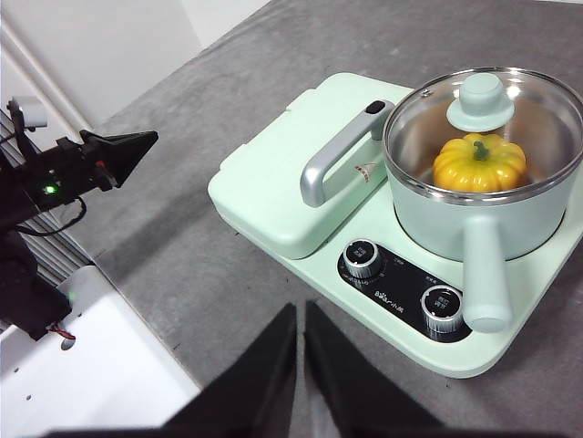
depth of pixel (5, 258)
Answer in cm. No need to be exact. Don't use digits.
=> Forty-four centimetres
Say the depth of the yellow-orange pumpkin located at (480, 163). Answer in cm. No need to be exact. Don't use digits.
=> Thirty-seven centimetres
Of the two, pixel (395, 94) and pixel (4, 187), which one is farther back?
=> Pixel (395, 94)
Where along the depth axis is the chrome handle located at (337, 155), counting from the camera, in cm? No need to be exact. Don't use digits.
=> Forty-one centimetres
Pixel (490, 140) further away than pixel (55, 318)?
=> No
